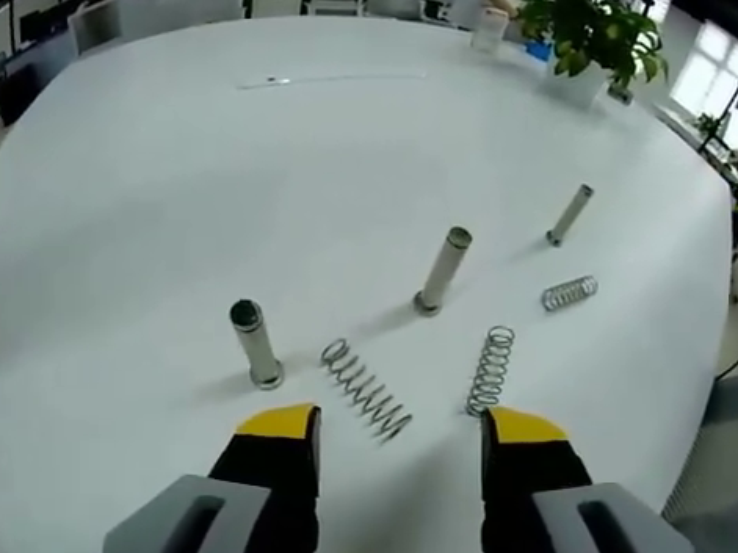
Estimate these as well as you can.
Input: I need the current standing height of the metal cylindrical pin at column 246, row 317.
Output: 5.9cm
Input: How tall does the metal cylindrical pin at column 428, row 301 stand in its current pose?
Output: 5.8cm
